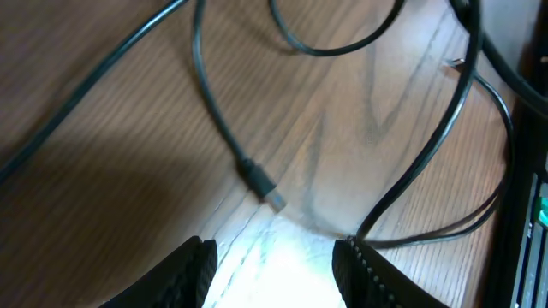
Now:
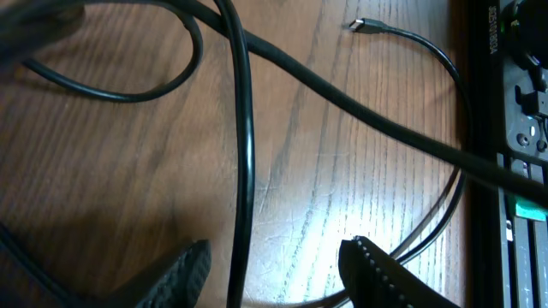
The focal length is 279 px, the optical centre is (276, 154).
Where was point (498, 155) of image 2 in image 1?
[534, 175]
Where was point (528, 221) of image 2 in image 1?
[543, 229]
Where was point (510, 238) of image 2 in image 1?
[529, 235]
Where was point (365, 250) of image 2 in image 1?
on the gripper
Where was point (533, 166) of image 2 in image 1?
out of view
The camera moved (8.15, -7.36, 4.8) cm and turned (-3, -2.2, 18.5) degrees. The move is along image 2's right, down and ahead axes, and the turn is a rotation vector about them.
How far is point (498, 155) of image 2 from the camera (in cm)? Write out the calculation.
Same point in image 1: (534, 175)
Lens distortion: small
With the camera's turn undone = (534, 175) rotated by (3, 2.2, -18.5) degrees = (547, 73)
Parallax in y = 73 - 155 = -82 px
Pixels from centre = 73 - 154 = -81 px
Depth = (focal length * move down - pixels from centre * move ahead) / parallax = (279 * (-7.36) - (-81) * 4.8) / (-82) = (-2053.44 - (-388.8)) / (-82) = -1664.64 / (-82) = 20.3 cm
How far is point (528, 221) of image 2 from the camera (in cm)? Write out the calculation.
Same point in image 1: (543, 229)
Lens distortion: small
With the camera's turn undone = (543, 229) rotated by (3, 2.2, -18.5) degrees = (571, 124)
Parallax in y = 124 - 221 = -97 px
Pixels from centre = 124 - 154 = -30 px
Depth = (focal length * move down - pixels from centre * move ahead) / parallax = (279 * (-7.36) - (-30) * 4.8) / (-97) = (-2053.44 - (-144)) / (-97) = -1909.44 / (-97) = 19.7 cm
